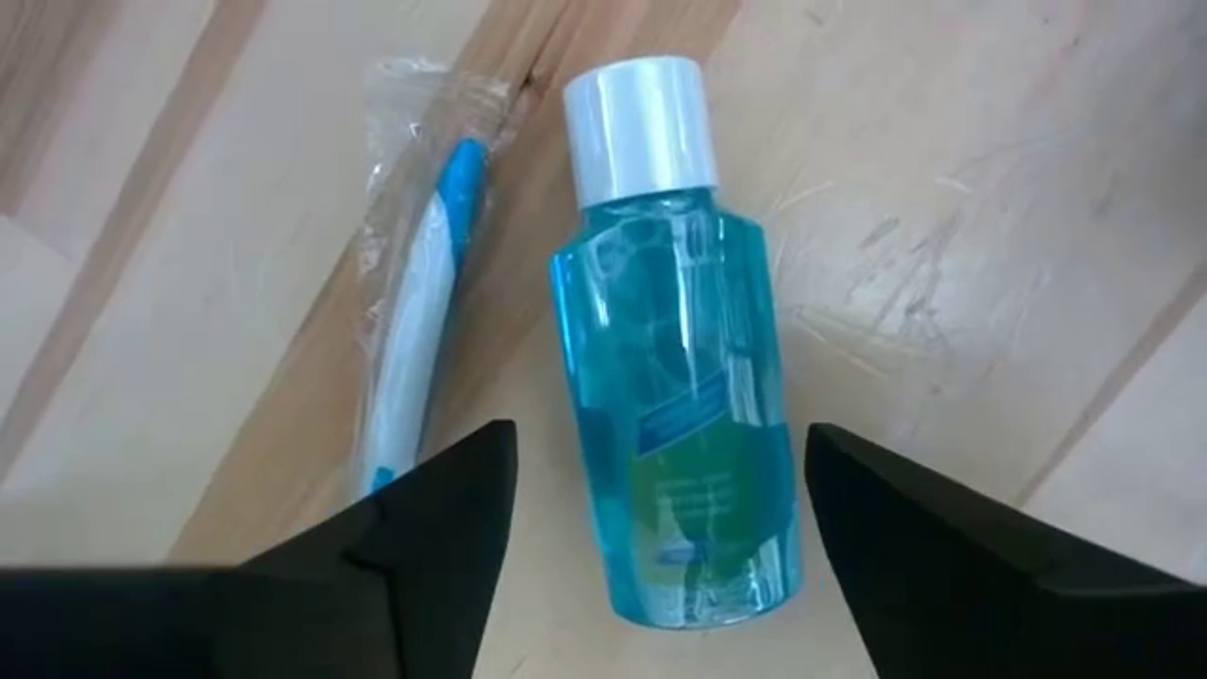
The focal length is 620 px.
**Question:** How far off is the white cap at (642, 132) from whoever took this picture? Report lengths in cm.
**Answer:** 8.9 cm from the camera.

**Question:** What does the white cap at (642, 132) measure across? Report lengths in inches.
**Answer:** Looks like 0.8 in.

